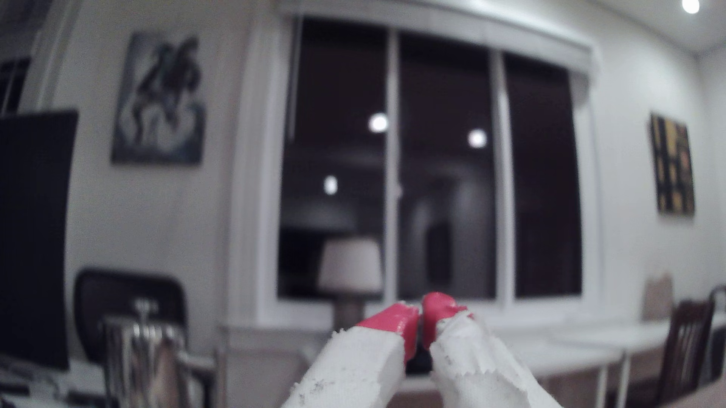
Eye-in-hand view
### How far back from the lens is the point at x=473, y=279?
Looks like 1398 mm.

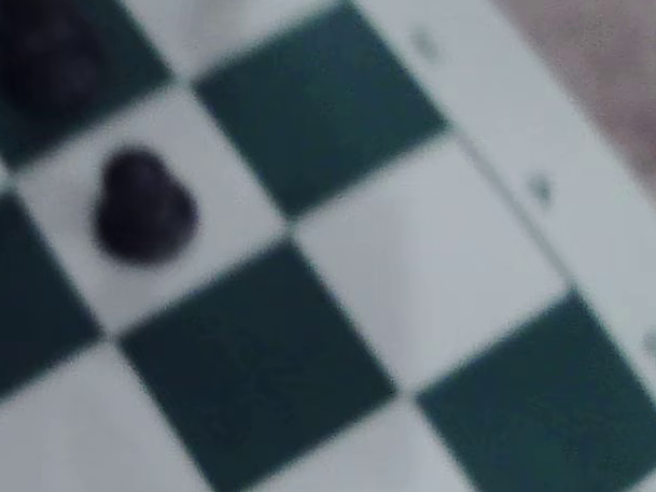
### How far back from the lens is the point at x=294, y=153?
Looks like 242 mm.

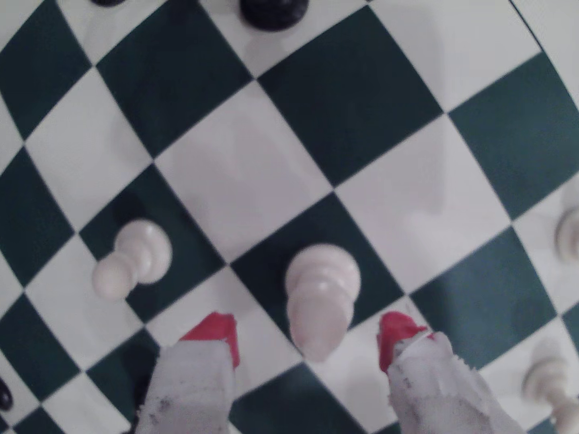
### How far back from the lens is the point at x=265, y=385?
Looks like 151 mm.

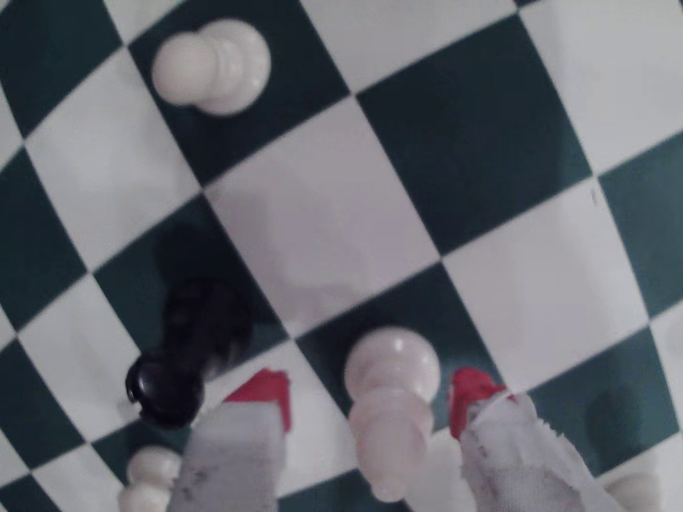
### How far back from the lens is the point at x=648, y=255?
Looks like 116 mm.

